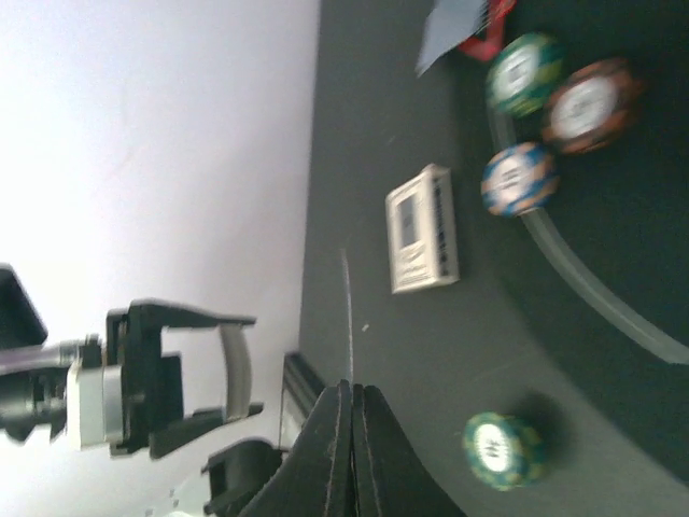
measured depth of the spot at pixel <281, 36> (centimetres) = 70
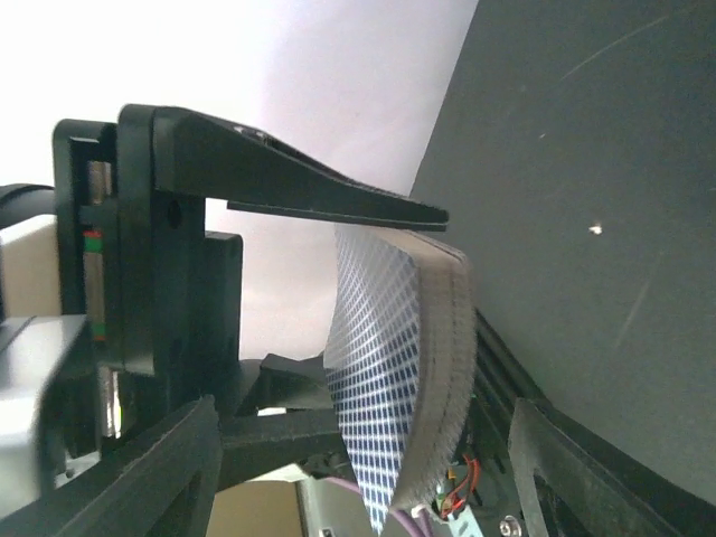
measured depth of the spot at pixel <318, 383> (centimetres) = 17
